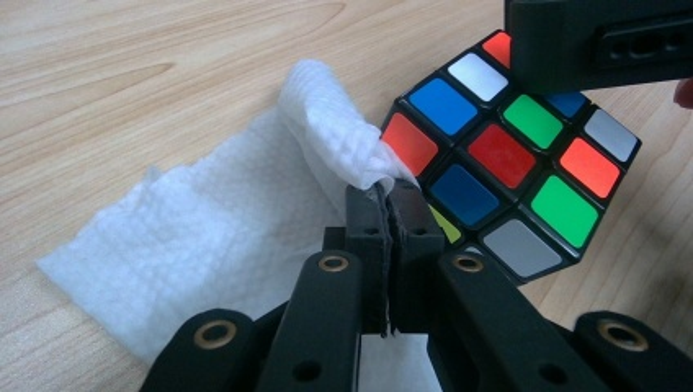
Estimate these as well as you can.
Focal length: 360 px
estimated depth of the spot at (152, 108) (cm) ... 13.3
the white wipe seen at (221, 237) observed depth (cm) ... 11.5
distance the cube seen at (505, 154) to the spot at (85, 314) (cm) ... 12.0
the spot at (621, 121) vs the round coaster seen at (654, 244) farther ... not visible
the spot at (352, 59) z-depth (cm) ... 17.3
